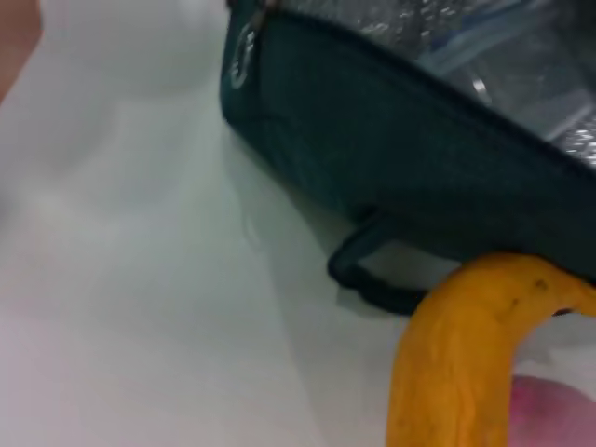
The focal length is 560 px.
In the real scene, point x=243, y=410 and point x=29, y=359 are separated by 105 millimeters, point to point.
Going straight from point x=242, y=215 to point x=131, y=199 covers 64 millimeters.
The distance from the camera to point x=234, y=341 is 299 millimeters.
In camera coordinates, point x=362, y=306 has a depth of 325 millimeters.
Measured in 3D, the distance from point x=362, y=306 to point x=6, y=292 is 188 millimeters.
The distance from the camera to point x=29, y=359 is 272 millimeters.
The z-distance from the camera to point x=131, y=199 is 327 millimeters.
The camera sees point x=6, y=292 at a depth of 284 millimeters.
